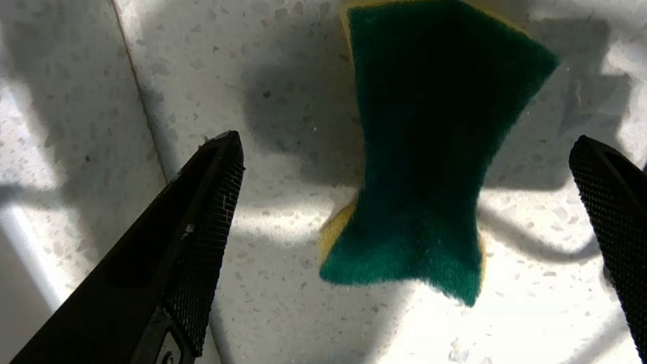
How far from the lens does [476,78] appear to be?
0.106 meters

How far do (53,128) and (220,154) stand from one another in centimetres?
3.7

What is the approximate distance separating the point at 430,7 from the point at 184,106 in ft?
0.262

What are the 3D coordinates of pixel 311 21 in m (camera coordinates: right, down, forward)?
(-0.003, -0.043, 0.123)

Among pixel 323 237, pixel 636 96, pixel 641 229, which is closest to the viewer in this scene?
pixel 641 229

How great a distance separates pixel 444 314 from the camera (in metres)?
0.181

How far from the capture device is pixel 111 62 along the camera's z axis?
0.426ft

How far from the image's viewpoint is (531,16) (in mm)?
112

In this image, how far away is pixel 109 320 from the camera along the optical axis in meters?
0.076

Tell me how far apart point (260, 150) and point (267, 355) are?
110 mm

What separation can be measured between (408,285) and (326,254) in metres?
0.034

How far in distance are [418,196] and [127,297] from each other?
8.1 cm

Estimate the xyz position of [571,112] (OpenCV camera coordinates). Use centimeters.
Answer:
(7.2, -2.0, 12.5)

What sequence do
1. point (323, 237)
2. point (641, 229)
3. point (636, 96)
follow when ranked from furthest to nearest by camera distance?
point (323, 237), point (636, 96), point (641, 229)

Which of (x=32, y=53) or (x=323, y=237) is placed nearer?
(x=32, y=53)

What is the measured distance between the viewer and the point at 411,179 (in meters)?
0.129

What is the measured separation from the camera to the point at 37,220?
0.117 metres

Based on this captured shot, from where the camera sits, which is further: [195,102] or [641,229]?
[195,102]

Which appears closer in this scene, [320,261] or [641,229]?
[641,229]

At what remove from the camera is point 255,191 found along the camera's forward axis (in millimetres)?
159

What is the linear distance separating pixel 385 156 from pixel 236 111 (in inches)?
1.92

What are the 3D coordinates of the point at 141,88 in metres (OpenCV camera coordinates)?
(-0.055, -0.028, 0.143)

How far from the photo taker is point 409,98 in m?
0.116
